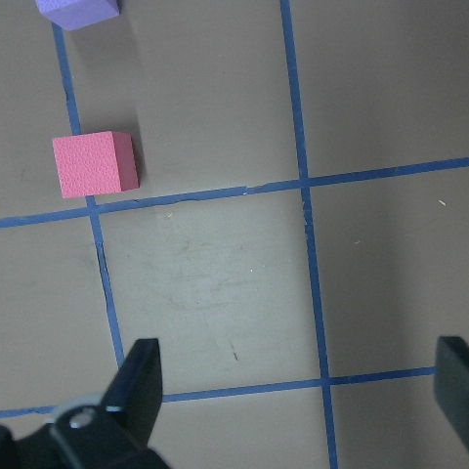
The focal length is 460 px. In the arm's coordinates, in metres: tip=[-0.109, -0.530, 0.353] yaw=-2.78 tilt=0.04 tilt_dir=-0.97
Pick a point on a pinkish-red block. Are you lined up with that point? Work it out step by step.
Pinkish-red block: pixel (95, 161)
Where the gripper would land: (285, 215)
Offset right in the image ≈ -0.185 m
Offset up in the image ≈ 0.062 m
Image right, in the arm's axes = (cos(yaw), sin(yaw)) = (cos(-2.78), sin(-2.78)) = (-0.935, -0.354)
Image up, in the arm's axes = (-sin(yaw), cos(yaw)) = (0.354, -0.935)
Move = offset right × image right + offset up × image up = -0.185 × (-0.935, -0.354) + 0.062 × (0.354, -0.935) = (0.195, 0.008) m
New position = tip + move = (-0.109, -0.530) + (0.195, 0.008) = (0.086, -0.522) m
Distance to move = √(0.195² + 0.008²) = 0.195 m
Lined up (within 0.02 m)? 0.195 ≥ 0.02, so no
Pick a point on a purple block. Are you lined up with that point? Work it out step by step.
Purple block: pixel (82, 17)
Where the gripper would land: (285, 215)
Offset right in the image ≈ -0.200 m
Offset up in the image ≈ 0.205 m
Image right, in the arm's axes = (cos(yaw), sin(yaw)) = (cos(-2.78), sin(-2.78)) = (-0.935, -0.354)
Image up, in the arm's axes = (-sin(yaw), cos(yaw)) = (0.354, -0.935)
Move = offset right × image right + offset up × image up = -0.200 × (-0.935, -0.354) + 0.205 × (0.354, -0.935) = (0.260, -0.121) m
New position = tip + move = (-0.109, -0.530) + (0.260, -0.121) = (0.151, -0.651) m
Distance to move = √(0.260² + (-0.121)²) = 0.287 m
Lined up (within 0.02 m)? 0.287 ≥ 0.02, so no
